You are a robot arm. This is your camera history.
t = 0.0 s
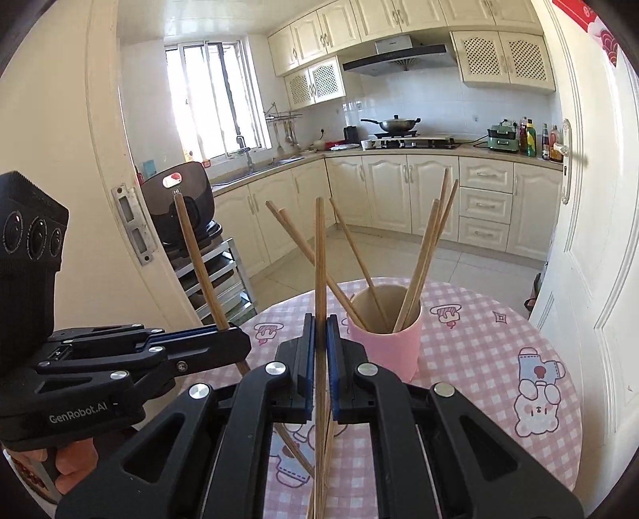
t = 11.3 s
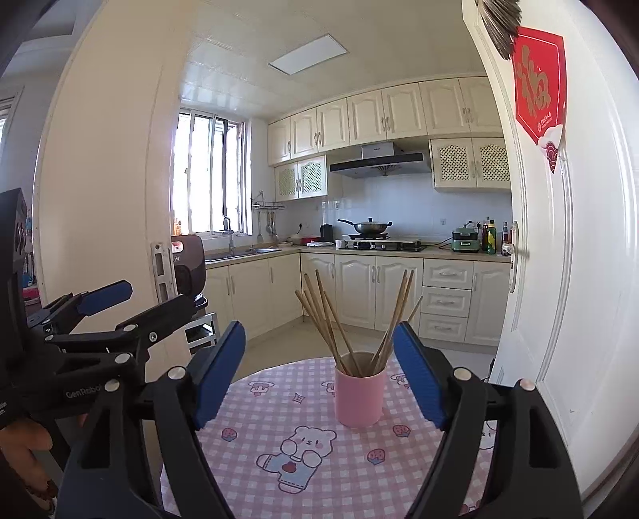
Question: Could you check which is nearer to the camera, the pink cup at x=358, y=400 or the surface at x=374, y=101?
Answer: pink cup at x=358, y=400

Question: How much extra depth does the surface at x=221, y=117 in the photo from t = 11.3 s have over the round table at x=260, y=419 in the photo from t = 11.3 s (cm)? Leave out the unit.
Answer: 191.9

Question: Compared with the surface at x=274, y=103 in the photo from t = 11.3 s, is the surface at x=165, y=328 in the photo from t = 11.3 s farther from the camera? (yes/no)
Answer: No

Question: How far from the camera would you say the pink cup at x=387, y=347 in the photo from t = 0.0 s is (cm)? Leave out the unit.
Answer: 21.9

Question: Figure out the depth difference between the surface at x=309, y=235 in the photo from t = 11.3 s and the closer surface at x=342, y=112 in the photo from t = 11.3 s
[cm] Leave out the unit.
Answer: 91.6

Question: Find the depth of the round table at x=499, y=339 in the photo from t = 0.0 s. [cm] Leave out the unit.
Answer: 27.1

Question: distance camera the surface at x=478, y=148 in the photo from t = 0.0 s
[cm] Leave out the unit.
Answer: 138.9

